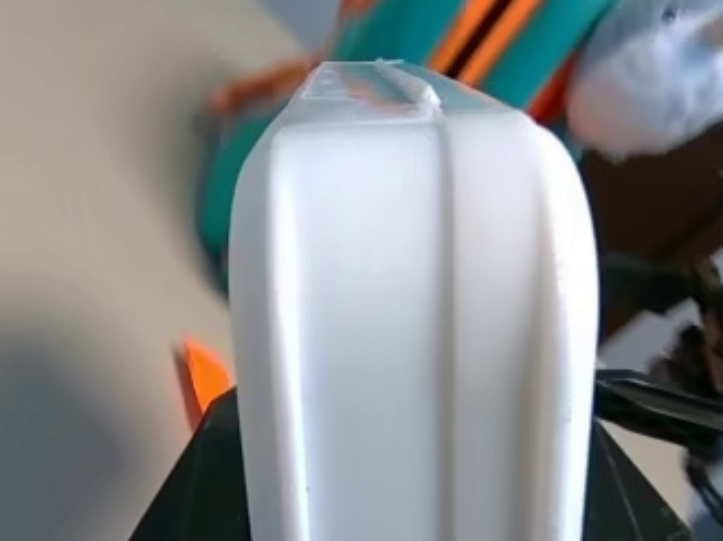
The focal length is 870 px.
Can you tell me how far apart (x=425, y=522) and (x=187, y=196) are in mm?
425

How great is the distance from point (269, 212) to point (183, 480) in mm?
37

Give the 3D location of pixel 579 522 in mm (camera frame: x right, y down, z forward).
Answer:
(18, 21, 72)

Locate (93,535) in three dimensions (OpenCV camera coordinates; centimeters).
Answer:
(-8.7, 8.5, 27.0)

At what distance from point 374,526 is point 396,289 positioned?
0.020 metres

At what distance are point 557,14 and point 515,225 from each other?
1.107ft

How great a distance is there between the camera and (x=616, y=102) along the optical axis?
38.3 cm

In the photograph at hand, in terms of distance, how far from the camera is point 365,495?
70 millimetres

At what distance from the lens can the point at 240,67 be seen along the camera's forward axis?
0.699 m

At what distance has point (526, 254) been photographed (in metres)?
0.068

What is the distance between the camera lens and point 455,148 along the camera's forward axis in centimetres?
6.9

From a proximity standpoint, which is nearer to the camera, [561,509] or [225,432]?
[561,509]

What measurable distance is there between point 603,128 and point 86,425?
0.253 metres

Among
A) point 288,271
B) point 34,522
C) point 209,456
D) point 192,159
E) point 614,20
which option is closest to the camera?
point 288,271

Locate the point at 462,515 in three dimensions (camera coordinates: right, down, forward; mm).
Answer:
(8, 20, 71)

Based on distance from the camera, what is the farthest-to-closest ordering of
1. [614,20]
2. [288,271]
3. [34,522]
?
1. [614,20]
2. [34,522]
3. [288,271]

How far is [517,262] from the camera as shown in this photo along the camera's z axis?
6.8 centimetres

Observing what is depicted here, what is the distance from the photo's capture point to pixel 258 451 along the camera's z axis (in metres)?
0.070

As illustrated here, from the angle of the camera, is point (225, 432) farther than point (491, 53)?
No

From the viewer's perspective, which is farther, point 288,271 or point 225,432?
point 225,432

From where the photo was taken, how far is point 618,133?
396 mm

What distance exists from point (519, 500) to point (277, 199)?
3.1 cm

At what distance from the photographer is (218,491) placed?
8.7cm
